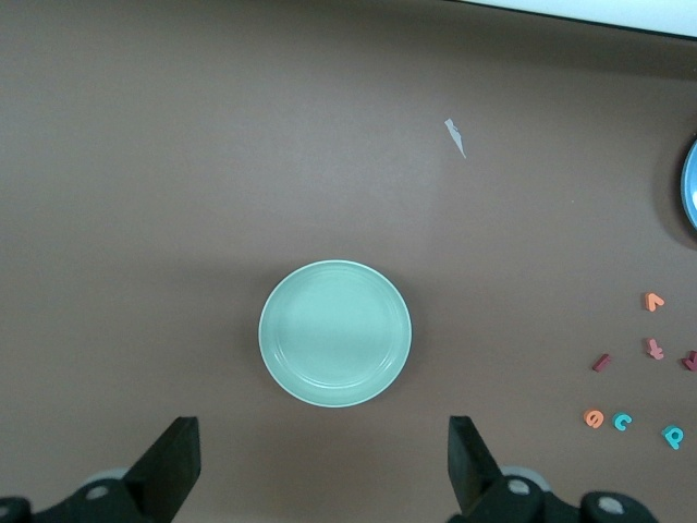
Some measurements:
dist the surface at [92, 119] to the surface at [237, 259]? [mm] 248 mm
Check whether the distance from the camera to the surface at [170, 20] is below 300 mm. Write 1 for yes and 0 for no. 0
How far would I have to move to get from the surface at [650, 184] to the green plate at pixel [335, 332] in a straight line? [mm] 470 mm
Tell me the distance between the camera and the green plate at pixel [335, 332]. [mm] 564 mm
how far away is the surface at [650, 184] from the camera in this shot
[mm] 565 mm
